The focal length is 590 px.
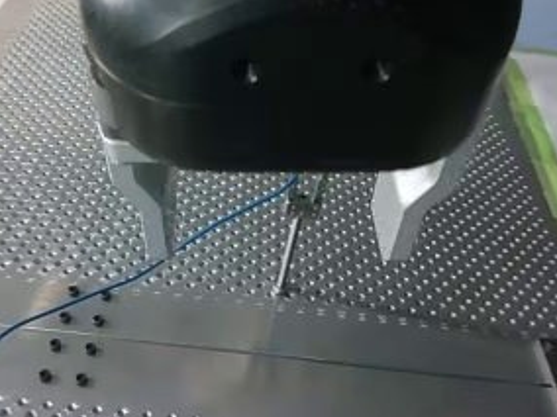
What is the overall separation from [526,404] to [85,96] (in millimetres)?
626

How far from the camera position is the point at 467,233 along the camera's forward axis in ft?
2.29

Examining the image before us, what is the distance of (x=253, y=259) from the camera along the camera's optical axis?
2.023 feet

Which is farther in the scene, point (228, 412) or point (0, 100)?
point (0, 100)

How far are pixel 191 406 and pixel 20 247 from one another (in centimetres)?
24.2

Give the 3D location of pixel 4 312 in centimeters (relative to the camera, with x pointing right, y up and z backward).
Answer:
(-24.6, -9.4, -51.9)

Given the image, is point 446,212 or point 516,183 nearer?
point 446,212

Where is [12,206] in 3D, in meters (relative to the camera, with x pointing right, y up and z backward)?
(-0.283, 0.002, -0.617)

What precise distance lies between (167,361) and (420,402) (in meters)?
0.22

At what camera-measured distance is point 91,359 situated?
1.640ft

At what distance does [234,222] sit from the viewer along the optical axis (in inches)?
25.74

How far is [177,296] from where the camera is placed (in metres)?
0.56

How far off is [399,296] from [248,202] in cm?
19.6

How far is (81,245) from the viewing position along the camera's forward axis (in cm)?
59.2

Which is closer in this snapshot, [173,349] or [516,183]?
[173,349]

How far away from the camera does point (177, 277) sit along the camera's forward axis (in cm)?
58.3

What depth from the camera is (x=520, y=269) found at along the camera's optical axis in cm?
66.9
